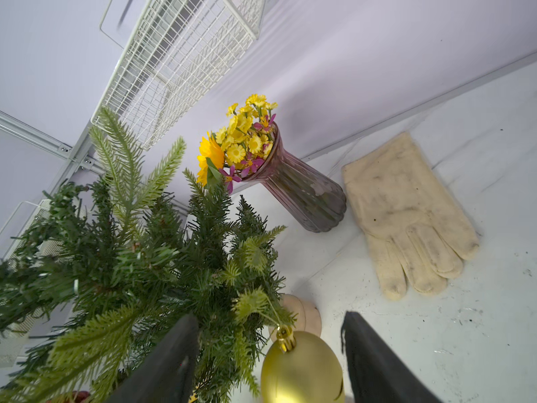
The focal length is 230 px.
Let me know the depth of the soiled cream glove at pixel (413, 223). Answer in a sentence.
Along the camera's viewing axis, the soiled cream glove at pixel (413, 223) is 34 cm out.

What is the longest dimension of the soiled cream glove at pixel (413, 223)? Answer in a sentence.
Along its longest axis, the soiled cream glove at pixel (413, 223) measures 24 cm.

